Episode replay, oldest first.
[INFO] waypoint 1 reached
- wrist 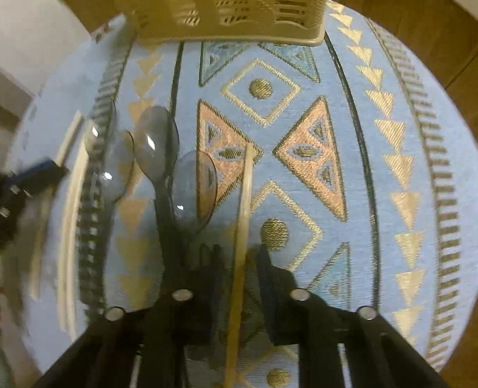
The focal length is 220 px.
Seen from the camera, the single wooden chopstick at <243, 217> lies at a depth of 0.13 metres.
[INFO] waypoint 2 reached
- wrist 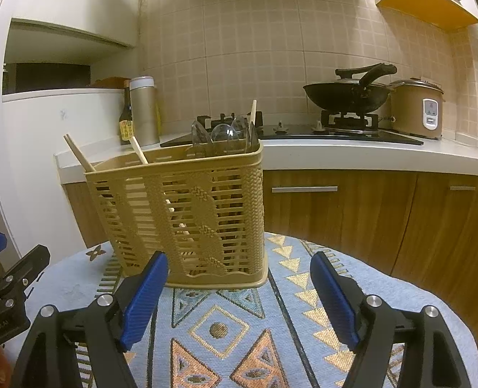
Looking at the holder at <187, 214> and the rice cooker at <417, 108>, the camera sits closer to the holder.
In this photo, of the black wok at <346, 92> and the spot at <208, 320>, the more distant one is the black wok at <346, 92>.
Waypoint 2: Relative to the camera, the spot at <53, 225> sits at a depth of 0.49 metres.
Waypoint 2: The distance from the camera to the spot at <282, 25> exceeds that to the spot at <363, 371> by 0.75 metres.
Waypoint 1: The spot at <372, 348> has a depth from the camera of 0.05 metres.
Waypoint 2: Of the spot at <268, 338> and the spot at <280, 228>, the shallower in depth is the spot at <268, 338>.
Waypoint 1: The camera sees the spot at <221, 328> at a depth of 0.12 metres.
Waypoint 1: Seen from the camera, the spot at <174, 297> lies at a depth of 0.07 metres.
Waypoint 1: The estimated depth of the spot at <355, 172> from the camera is 0.13 metres.
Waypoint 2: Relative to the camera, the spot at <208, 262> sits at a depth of 0.22 metres.
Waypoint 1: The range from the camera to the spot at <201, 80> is 0.16 metres.
